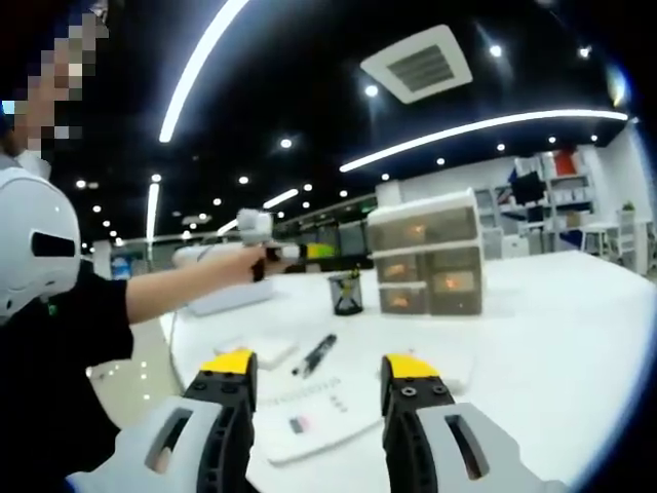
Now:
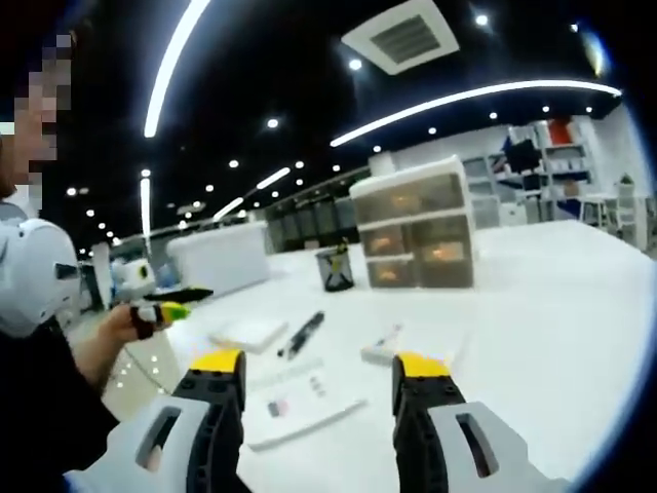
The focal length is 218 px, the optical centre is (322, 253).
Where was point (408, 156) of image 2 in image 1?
[414, 185]
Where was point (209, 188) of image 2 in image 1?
[217, 202]
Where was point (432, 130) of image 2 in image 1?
[440, 161]
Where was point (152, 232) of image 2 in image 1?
[155, 238]
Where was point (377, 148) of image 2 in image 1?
[385, 176]
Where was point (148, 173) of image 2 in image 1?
[158, 178]
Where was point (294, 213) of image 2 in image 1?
[297, 235]
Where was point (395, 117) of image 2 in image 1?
[406, 146]
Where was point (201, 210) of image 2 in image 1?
[206, 222]
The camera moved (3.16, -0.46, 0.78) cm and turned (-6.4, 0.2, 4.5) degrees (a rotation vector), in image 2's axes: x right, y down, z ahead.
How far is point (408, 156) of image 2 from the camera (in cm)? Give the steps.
Match in image 1: (414, 185)
Lens distortion: too large to triangulate
Depth by eye ≈ 489.2 cm
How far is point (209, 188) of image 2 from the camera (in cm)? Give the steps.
Match in image 1: (217, 202)
Lens distortion: too large to triangulate
Depth by eye ≈ 465.3 cm
